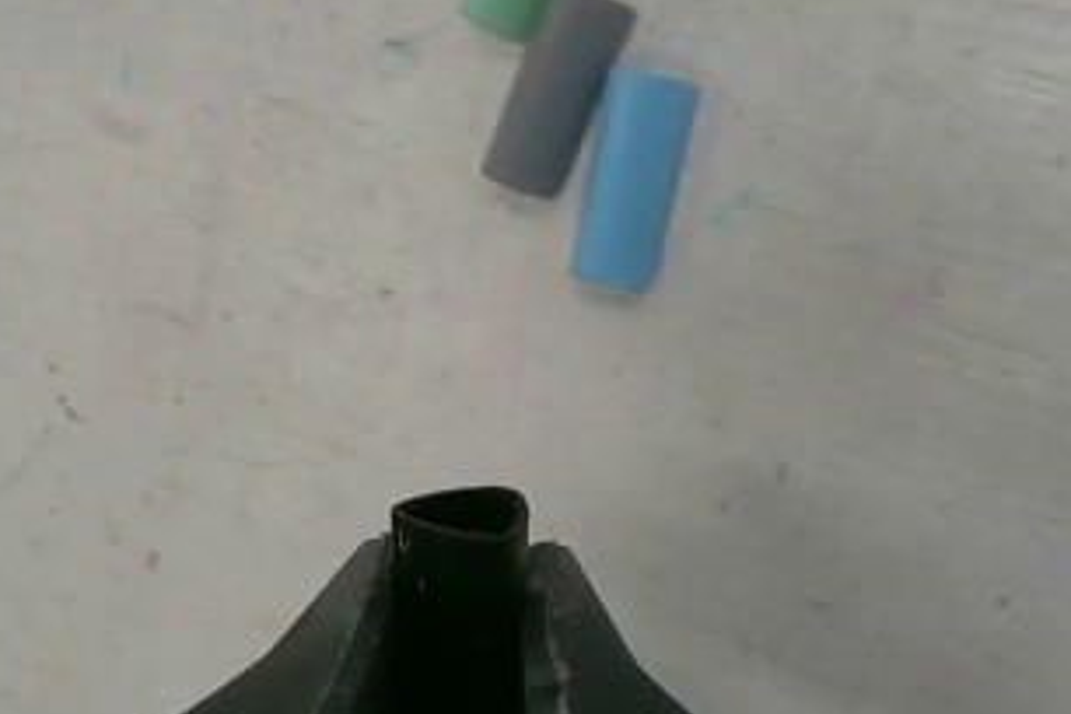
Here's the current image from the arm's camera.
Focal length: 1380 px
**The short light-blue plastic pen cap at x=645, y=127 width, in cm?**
1.3 centimeters

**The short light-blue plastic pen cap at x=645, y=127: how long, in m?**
0.031 meters

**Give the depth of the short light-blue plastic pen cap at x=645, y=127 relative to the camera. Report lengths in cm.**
19.1 centimeters

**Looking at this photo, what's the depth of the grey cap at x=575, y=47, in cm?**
19.4 centimeters

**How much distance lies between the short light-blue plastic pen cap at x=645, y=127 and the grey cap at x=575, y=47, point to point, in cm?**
1.6 centimeters

